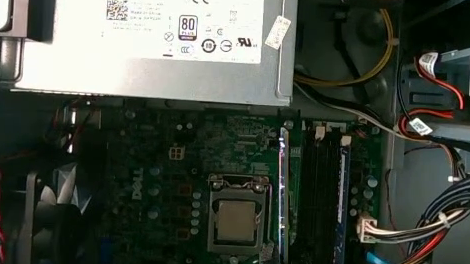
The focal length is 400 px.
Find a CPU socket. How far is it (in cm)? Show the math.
Position in the image: (239, 196)
Opposite edges: (237, 254), (239, 175)
Size in the image = √((239 − 237)² + (254 − 175)²) = 79 px
Real size ≈ 6.5 cm
Depth = focal length × real size / size in the image = 400 × 6.5 / 79 = 32.9 cm
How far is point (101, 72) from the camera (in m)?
0.187
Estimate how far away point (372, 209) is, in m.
0.326
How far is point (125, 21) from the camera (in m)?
0.188
